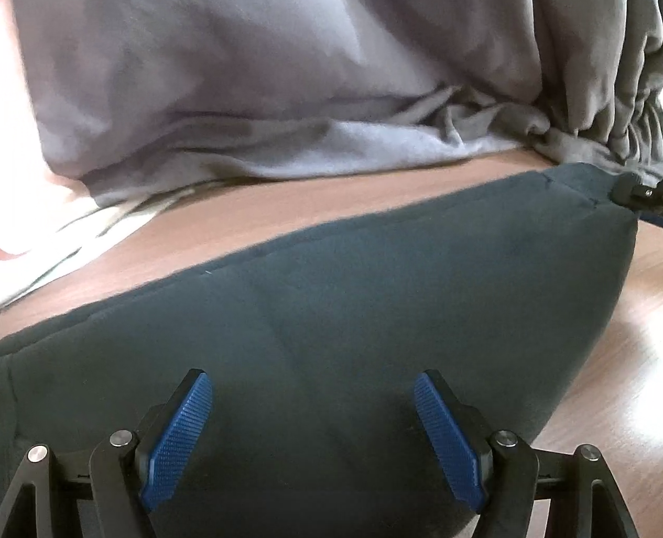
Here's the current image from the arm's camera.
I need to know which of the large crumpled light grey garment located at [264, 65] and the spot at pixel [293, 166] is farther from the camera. spot at pixel [293, 166]
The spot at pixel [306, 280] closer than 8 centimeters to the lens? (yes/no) No
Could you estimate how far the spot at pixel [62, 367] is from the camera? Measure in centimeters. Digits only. 12.6
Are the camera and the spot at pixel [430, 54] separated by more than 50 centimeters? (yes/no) No
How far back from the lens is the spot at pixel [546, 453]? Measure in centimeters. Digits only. 6.3
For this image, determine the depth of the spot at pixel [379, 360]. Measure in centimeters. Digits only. 13.9
